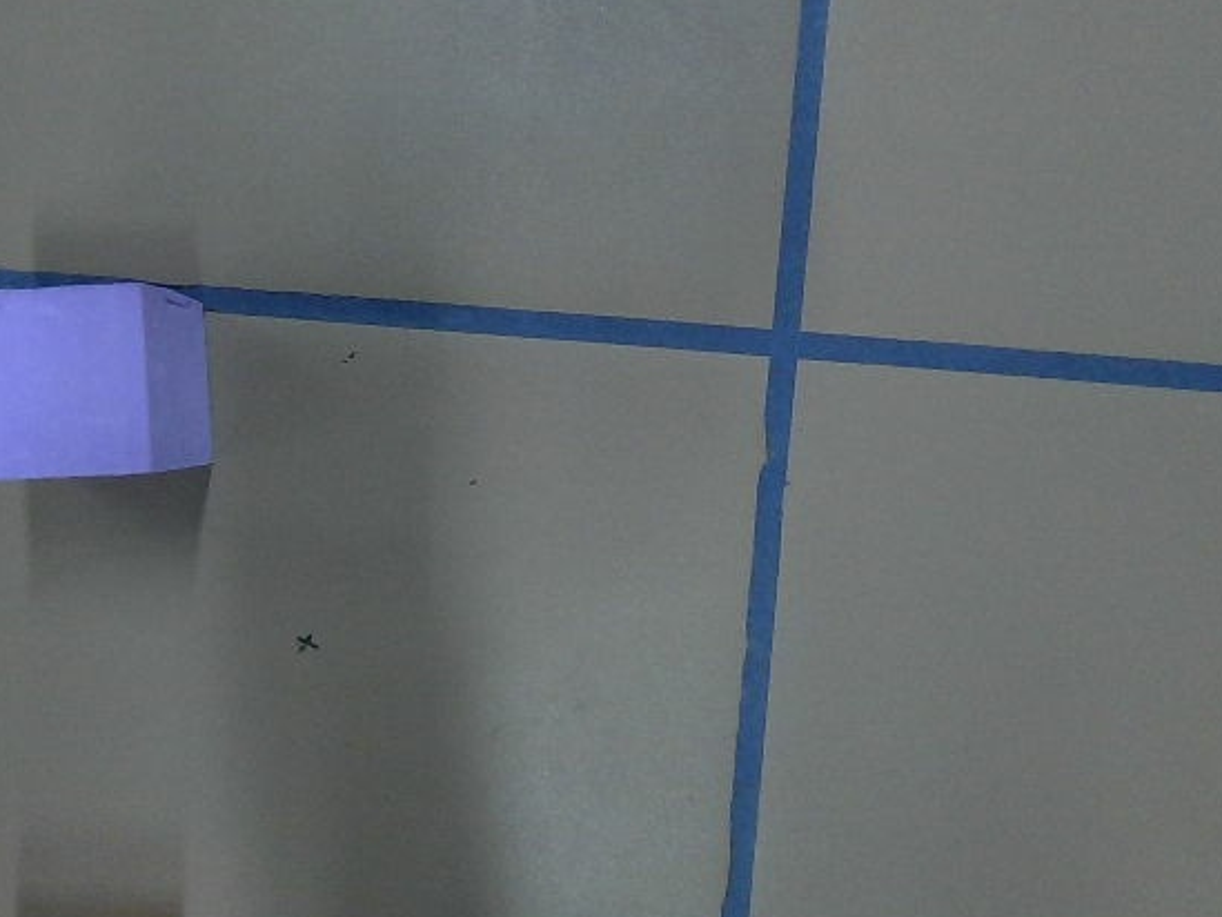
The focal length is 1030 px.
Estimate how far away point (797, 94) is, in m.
0.379
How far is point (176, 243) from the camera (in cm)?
38.2
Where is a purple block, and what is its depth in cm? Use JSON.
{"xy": [81, 377], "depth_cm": 32.3}
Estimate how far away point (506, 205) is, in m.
0.381
